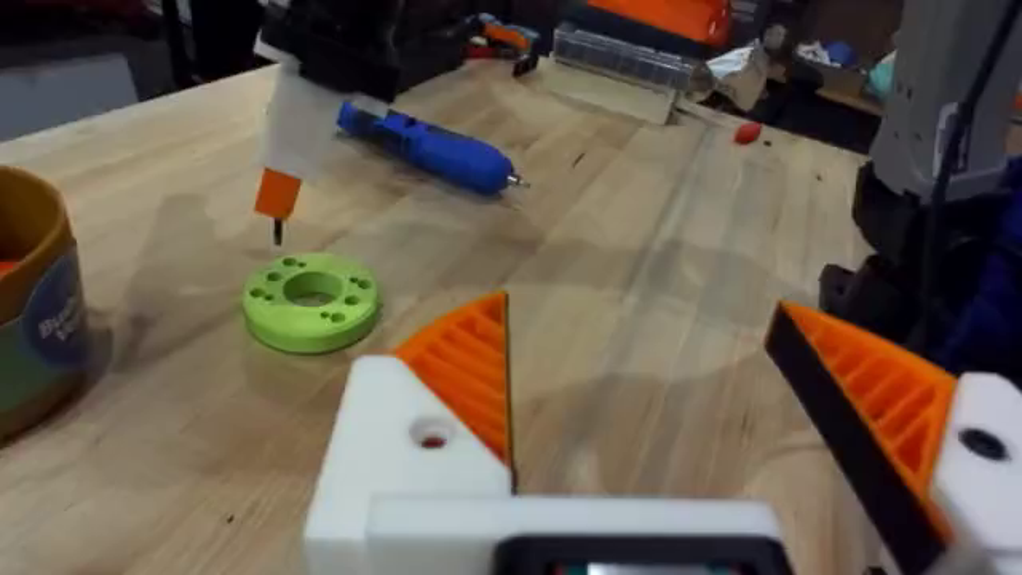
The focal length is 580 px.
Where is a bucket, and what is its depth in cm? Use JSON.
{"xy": [43, 337], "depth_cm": 28.1}
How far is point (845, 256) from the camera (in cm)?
60.1
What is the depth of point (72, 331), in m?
0.303
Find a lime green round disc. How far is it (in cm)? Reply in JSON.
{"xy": [310, 297], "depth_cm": 41.4}
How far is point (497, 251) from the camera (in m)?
0.504
